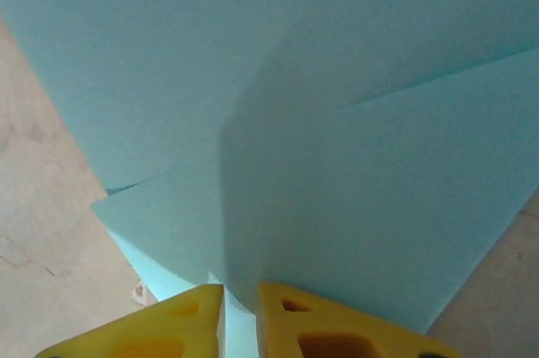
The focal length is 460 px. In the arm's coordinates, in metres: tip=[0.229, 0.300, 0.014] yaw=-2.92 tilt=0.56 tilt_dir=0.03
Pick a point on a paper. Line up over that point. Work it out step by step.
Paper: at (334, 87)
Going straight down, the gripper lands at: (246, 302)
Error right in the image ≈ 0.017 m
Error up in the image ≈ 0.047 m
Image right, in the arm's axes = (cos(yaw), sin(yaw)) = (cos(-2.92), sin(-2.92)) = (-0.976, -0.220)
Image up, in the arm's axes = (-sin(yaw), cos(yaw)) = (0.220, -0.976)
Move = error right × image right + error up × image up = 0.017 × (-0.976, -0.220) + 0.047 × (0.220, -0.976) = (-0.006, -0.050) m
Goal = tip + move = (0.229, 0.300) + (-0.006, -0.050) = (0.223, 0.250) m
Distance to move = √((-0.006)² + (-0.050)²) = 0.050 m
Already lined up (within 0.02 m)? 0.050 ≥ 0.02, so no
